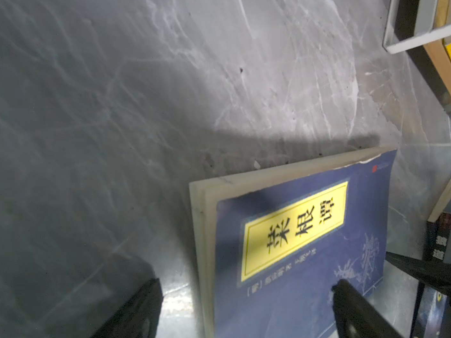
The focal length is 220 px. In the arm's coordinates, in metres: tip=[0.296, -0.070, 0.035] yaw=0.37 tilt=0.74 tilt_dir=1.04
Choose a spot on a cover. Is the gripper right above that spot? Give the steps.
Cover: pixel (286, 258)
Going straight down, the gripper lands at: (236, 285)
Gap right in the picture ≈ 0.036 m
Gap up in the picture ≈ 0.002 m
Picture right, in the arm's axes = (cos(yaw), sin(yaw)) = (cos(0.37), sin(0.37)) = (0.932, 0.362)
Picture up, in the arm's axes = (-sin(yaw), cos(yaw)) = (-0.362, 0.932)
Move = gap right · picture right + gap up · picture up = 0.036 · (0.932, 0.362) + 0.002 · (-0.362, 0.932) = (0.033, 0.015) m
Goal = tip + move = (0.296, -0.070) + (0.033, 0.015) = (0.329, -0.055) m
Length of the move = √(0.033² + 0.015²) = 0.036 m
Lined up (within 0.02 m)? 0.036 ≥ 0.02, so no
